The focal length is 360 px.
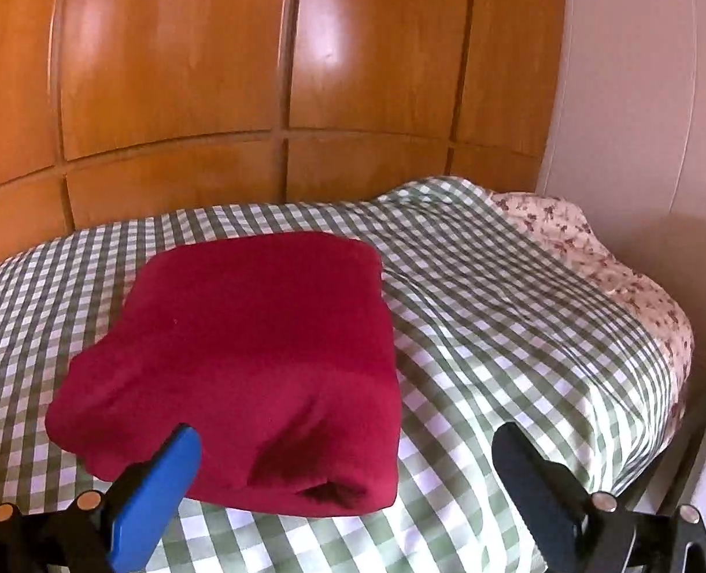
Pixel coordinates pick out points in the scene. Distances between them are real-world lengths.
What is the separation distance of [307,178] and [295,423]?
1.845 feet

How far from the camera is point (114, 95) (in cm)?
40.6

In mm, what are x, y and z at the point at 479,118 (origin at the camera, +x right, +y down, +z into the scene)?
(305, -417, 768)

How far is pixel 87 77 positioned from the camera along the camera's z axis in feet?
1.191

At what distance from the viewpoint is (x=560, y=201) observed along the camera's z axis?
790 mm

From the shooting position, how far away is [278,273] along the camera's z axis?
11.02 inches

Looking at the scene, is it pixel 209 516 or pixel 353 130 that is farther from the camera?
pixel 353 130

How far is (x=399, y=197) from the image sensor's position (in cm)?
70.2

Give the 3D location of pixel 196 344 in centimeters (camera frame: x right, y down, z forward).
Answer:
(-9.4, 3.3, 19.9)

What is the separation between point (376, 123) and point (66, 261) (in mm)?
595

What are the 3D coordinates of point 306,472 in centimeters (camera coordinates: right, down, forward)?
(-2.2, 8.8, 15.3)

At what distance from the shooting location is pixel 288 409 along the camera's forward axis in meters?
0.176

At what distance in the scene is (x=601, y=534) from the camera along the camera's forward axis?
0.048 meters

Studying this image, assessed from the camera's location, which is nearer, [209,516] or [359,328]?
[209,516]

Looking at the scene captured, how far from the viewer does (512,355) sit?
1.072ft

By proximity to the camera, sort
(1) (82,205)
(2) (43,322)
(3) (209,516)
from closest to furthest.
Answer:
1. (3) (209,516)
2. (2) (43,322)
3. (1) (82,205)

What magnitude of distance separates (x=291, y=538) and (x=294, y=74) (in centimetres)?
63.4

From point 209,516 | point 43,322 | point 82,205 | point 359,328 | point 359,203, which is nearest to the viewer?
point 209,516

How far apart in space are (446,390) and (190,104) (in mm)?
546

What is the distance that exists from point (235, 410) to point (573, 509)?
15.8cm

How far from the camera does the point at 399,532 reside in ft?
0.570

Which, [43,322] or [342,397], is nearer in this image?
[342,397]

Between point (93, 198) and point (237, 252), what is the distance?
1.249 ft
